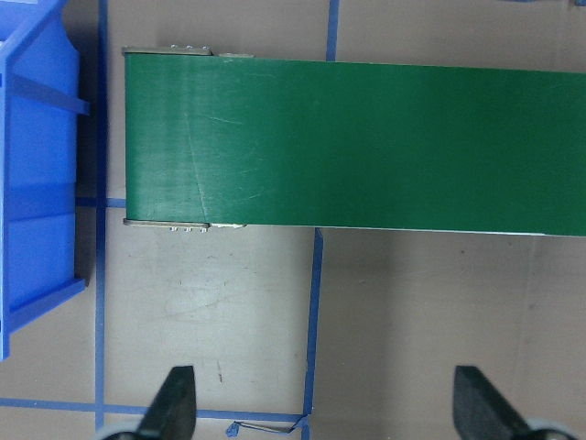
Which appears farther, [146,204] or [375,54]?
[375,54]

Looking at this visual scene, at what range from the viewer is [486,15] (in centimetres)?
44.4

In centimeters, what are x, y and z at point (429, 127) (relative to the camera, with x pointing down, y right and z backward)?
(-8.6, 12.3, -39.0)

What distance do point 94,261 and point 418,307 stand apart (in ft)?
1.196

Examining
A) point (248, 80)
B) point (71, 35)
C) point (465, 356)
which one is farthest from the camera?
point (465, 356)

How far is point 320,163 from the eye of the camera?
1.285ft

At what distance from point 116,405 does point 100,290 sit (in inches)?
5.38

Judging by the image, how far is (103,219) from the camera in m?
0.463

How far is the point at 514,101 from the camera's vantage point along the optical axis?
388 millimetres

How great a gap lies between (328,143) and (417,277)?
191mm

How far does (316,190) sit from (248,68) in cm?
12.5

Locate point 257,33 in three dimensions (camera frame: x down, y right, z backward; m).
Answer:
(-0.196, -0.039, -0.443)

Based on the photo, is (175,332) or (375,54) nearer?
(375,54)

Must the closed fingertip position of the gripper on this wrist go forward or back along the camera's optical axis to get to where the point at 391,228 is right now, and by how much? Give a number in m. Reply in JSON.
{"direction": "forward", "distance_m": 0.237}

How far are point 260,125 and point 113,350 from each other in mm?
306

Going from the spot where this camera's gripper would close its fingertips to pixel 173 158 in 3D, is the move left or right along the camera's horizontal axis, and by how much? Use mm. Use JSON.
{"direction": "left", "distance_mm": 124}

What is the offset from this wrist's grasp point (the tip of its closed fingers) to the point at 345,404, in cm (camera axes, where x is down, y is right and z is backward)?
(15.4, 4.6, -33.0)

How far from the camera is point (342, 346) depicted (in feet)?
1.583

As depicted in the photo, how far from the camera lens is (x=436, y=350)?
0.485 m

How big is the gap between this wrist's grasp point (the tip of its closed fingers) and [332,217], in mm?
245

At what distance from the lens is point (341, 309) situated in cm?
47.8

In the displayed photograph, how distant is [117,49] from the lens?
44.4 cm

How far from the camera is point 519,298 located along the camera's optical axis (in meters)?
0.479

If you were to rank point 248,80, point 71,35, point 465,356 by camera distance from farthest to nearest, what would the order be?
point 465,356 > point 71,35 > point 248,80

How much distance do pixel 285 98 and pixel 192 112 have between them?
8.5 centimetres

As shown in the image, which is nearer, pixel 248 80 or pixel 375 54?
pixel 248 80

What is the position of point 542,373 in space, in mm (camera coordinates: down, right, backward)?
(176, 286, -490)
